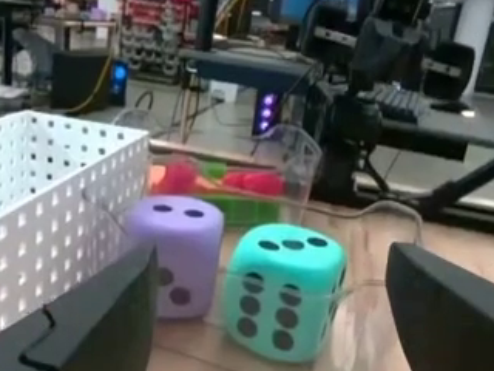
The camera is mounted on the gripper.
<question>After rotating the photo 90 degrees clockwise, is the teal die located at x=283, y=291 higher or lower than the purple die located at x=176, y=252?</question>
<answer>lower</answer>
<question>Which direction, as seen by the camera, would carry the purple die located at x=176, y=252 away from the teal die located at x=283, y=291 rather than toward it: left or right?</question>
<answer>left</answer>
